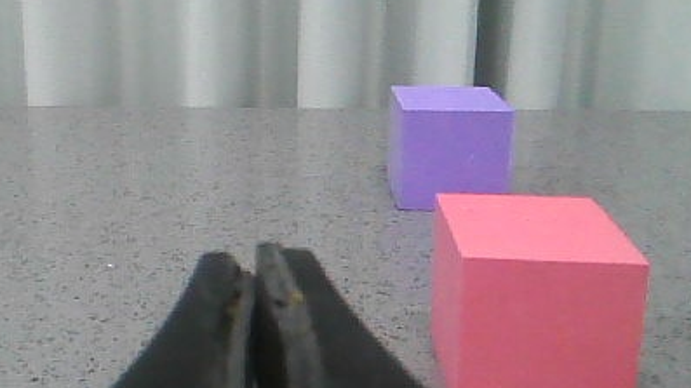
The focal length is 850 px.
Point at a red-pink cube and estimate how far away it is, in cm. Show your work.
Position in the image: (538, 277)
Edge pixels: (433, 305), (643, 312)
Span in pixels = sqrt((643 - 433)**2 + (312 - 305)**2) = 210 px
True span ~ 7.5 cm
Depth = focal length * true span / span in pixels = 850 * 7.5 / 210 = 30.4 cm
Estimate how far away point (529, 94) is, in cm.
73.4
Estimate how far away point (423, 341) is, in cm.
34.6
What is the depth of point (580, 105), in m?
0.758
